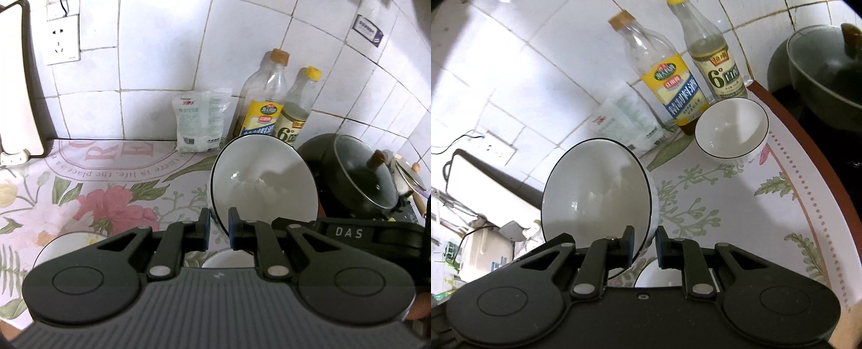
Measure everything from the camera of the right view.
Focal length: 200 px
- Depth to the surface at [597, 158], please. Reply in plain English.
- Depth: 160 millimeters.
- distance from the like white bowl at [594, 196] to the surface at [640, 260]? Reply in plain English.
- About 201 millimeters apart.
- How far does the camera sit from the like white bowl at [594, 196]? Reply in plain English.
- The camera is 175 millimeters from the like white bowl at [594, 196].
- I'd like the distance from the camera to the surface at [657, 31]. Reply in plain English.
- 266 millimeters or so.
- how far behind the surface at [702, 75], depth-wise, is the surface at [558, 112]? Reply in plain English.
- Around 63 millimeters, I think.
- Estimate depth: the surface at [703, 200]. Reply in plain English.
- It's roughly 313 millimeters from the lens.
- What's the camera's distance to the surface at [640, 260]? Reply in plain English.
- The depth is 332 millimeters.
